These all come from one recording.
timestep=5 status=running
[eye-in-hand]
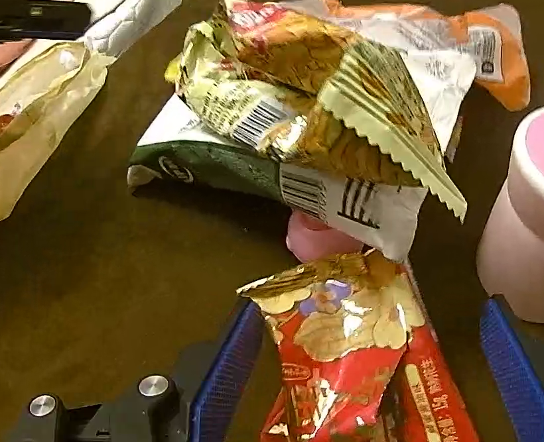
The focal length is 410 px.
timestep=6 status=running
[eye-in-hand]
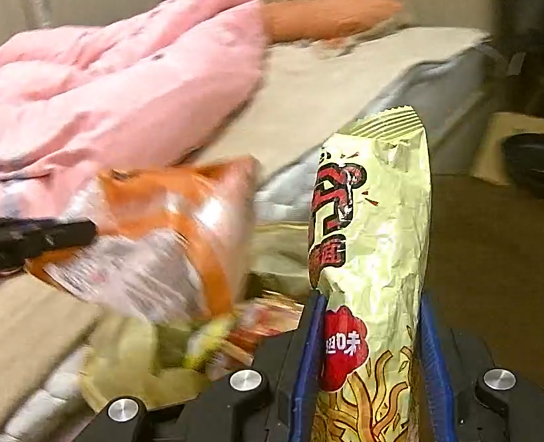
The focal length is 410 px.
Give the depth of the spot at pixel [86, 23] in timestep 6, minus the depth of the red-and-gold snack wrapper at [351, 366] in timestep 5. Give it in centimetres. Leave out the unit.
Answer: 194.6
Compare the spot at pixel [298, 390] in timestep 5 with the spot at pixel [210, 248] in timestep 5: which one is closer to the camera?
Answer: spot at pixel [298, 390] in timestep 5
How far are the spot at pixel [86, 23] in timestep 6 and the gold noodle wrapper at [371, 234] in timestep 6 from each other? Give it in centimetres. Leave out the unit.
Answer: 254.0
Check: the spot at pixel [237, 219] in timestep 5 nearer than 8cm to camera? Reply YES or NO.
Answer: NO.
